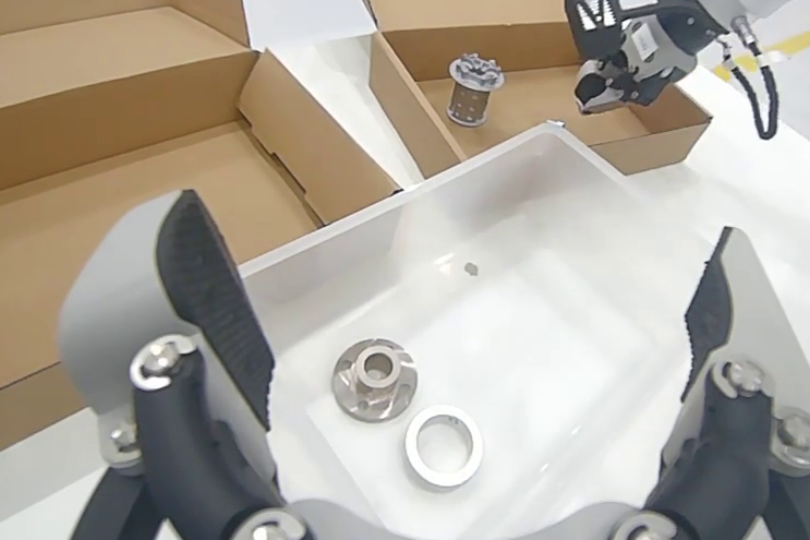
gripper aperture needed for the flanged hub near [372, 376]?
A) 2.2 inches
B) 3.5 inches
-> A)
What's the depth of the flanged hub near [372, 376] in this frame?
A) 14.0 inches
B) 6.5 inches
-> A)
